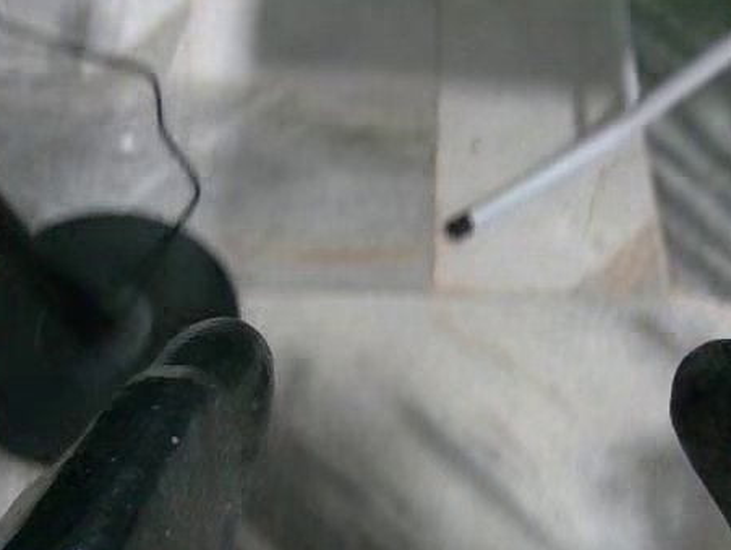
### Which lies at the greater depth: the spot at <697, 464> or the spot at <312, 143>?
The spot at <312, 143>.

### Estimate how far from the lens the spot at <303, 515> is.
Around 668 mm.

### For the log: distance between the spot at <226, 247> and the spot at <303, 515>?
Around 328 mm.

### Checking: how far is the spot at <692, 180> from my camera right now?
Around 853 mm.

